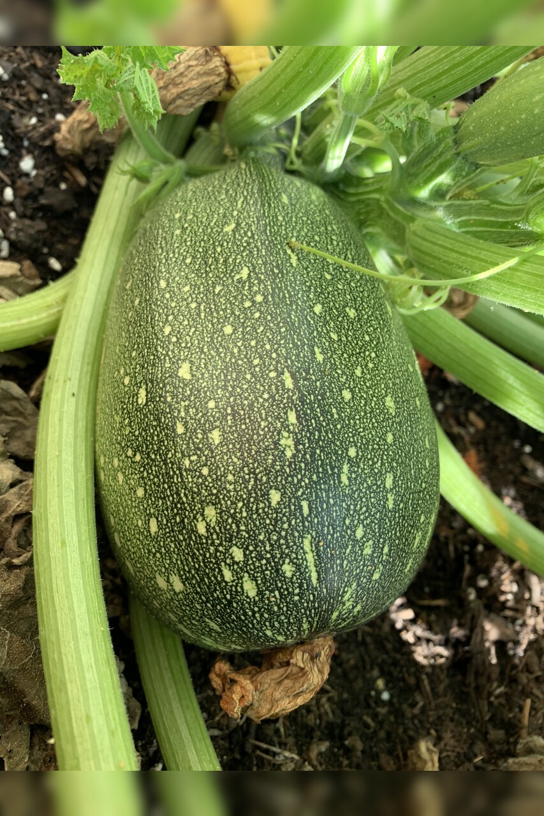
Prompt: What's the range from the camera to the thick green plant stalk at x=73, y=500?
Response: 0.441 m

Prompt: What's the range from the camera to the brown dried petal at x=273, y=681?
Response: 0.445 m

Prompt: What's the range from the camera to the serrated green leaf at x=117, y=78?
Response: 0.413 m

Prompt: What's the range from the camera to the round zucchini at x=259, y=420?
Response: 0.413 m

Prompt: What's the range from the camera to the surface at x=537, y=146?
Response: 0.396 m

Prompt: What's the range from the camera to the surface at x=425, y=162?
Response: 0.450 m

